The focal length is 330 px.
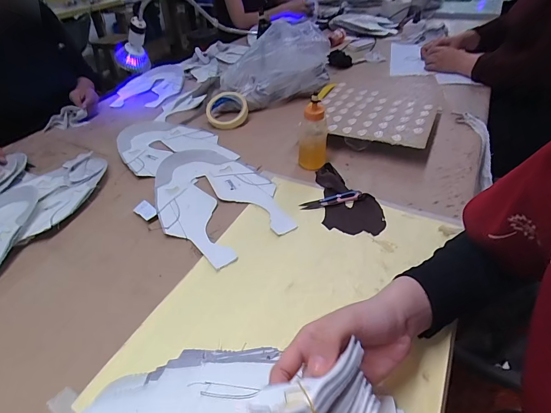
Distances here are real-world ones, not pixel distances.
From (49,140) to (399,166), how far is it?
0.759 metres

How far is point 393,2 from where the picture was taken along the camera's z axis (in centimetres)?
162.2

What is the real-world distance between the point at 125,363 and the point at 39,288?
18.2cm

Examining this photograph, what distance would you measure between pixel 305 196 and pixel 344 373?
35.3 cm

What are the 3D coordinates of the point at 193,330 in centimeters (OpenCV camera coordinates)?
(-9.5, 14.1, 36.7)

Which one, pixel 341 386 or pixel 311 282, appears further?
pixel 311 282

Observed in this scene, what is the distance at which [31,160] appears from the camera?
2.182ft

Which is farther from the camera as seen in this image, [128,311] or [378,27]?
[378,27]

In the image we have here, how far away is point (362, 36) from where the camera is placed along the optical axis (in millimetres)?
1430

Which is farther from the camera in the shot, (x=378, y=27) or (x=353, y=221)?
(x=378, y=27)

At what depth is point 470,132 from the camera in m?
0.701

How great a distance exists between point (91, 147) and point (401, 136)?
646mm

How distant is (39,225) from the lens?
48.7 cm

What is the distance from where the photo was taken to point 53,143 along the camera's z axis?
2.328 feet

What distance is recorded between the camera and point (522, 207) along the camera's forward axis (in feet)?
0.947

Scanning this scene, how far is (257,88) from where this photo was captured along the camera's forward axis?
78.5 cm

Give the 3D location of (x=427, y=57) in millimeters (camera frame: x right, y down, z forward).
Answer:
(481, -479, 1091)

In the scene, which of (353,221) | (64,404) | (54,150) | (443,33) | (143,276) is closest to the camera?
(64,404)

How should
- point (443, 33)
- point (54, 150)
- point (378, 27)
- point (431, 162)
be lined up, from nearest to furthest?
point (431, 162) → point (54, 150) → point (443, 33) → point (378, 27)

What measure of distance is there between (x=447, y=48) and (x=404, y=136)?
2.268ft

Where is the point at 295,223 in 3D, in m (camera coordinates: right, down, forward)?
(0.029, 0.026, 0.506)

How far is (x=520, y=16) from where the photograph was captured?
3.269 ft

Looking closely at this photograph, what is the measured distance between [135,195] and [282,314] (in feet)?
1.102
